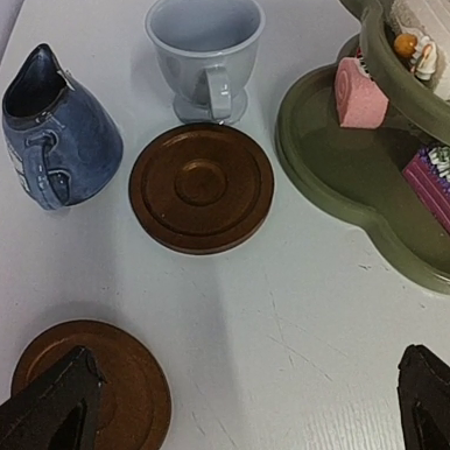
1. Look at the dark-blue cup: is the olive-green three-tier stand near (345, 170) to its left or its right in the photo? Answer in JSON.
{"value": "right"}
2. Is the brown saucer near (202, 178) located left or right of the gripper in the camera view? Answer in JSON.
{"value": "left"}
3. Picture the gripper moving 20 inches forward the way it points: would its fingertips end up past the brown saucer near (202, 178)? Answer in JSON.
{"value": true}
